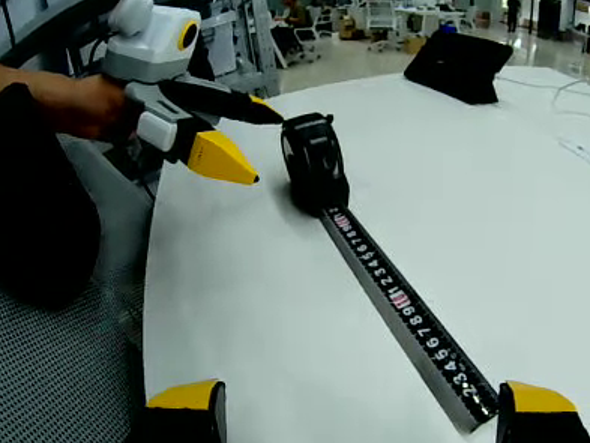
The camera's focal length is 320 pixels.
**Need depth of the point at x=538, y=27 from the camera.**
The camera is separated from the point at x=538, y=27 by 3437 millimetres.

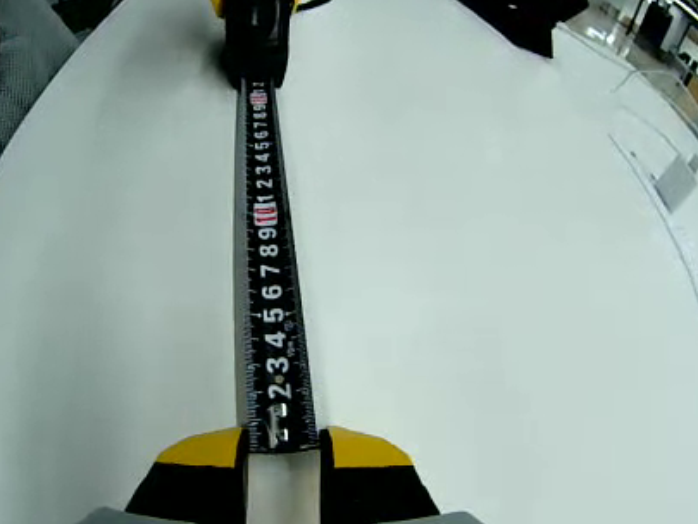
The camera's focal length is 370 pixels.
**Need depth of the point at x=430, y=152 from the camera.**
The camera is separated from the point at x=430, y=152 by 225 millimetres.

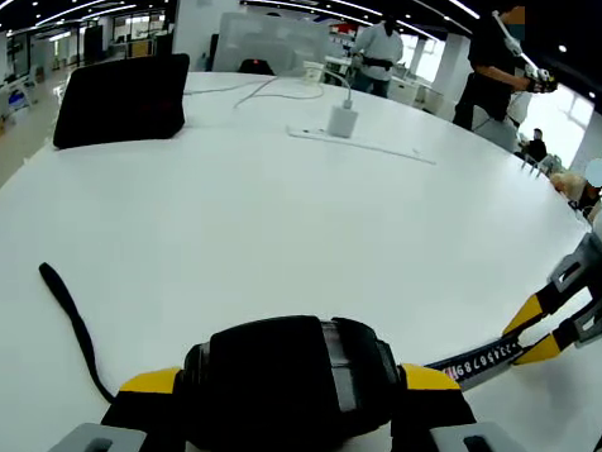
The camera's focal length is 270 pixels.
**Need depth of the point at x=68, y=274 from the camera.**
The camera is separated from the point at x=68, y=274 by 156 millimetres.

